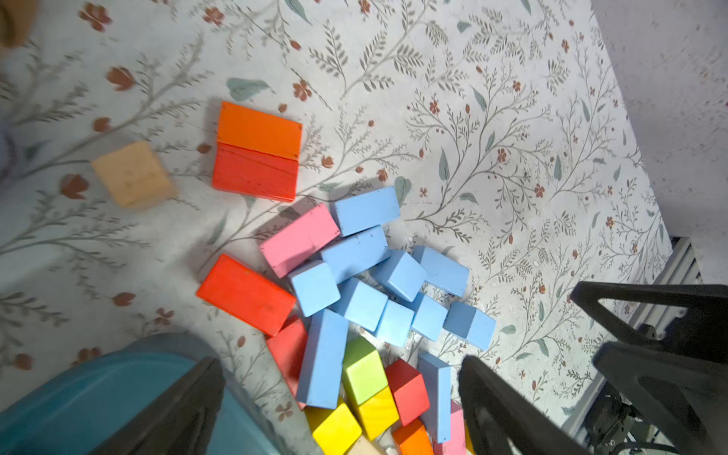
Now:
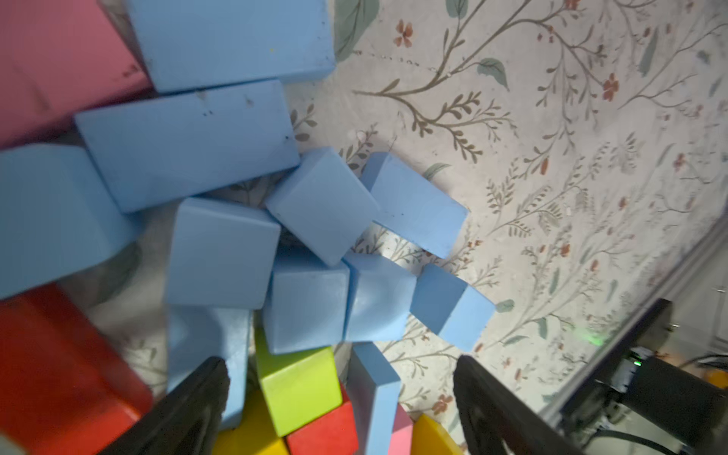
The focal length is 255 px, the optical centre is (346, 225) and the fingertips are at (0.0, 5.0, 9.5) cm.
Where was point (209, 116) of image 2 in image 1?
[359, 244]
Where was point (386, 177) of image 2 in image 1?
[425, 257]
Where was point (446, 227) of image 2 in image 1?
[458, 278]
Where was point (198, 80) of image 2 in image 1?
[355, 230]
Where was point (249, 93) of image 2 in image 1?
[371, 232]
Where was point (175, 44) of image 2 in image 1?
[348, 219]
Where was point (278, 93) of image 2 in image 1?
[380, 230]
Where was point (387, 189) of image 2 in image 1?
[427, 262]
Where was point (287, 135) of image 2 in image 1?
[385, 245]
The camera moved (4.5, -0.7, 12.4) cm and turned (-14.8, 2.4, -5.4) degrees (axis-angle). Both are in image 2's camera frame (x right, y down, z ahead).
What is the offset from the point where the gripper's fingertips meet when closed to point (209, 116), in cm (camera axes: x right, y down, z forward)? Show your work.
Same point in image 1: (359, 244)
Lens distortion: small
Corrected for the turn = (359, 244) rotated by (14.8, -2.4, 5.4) degrees = (350, 178)
Disparity in x = 350 − 209 = 141 px
Pixels from centre = 350 − 346 = 4 px
Depth = (focal length × move right − pixels from centre × move ahead) ÷ disparity = (255 × 4.5 − 4 × 12.4) ÷ 141 = (1147.5 − 49.6) ÷ 141 = 1097.9 ÷ 141 = 7.8 cm
Right of the camera ≈ -4.2 cm
Down from the camera ≈ -3.1 cm
From the fingertips = (right, down, depth) − fingertips = (-4.2, -3.1, 7.8) − (0.0, 5.0, 9.5) = (-4.2, -8.1, -1.7) cm
Between the fingers? no
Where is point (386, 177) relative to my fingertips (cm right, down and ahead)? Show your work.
Same point in image 1: (425, 257)
Lens distortion: small
Corrected for the turn = (425, 257) rotated by (14.8, -2.4, 5.4) degrees = (413, 198)
Disparity in x = 413 − 386 = 27 px
Pixels from centre = 413 − 346 = 67 px
Depth = (focal length × move right − pixels from centre × move ahead) ÷ disparity = (255 × 4.5 − 67 × 12.4) ÷ 27 = (1147.5 − 830.8) ÷ 27 = 316.7 ÷ 27 = 11.7 cm
Right of the camera = (x − centre x) × depth ÷ focal length = (386 − 346) × 11.7 ÷ 255 = 1.8 cm
Down from the camera = (y − centre y) × depth ÷ focal length = (177 − 225) × 11.7 ÷ 255 = -2.2 cm
From the fingertips = (right, down, depth) − fingertips = (1.8, -2.2, 11.7) − (0.0, 5.0, 9.5) = (1.8, -7.2, 2.2) cm
Between the fingers? no
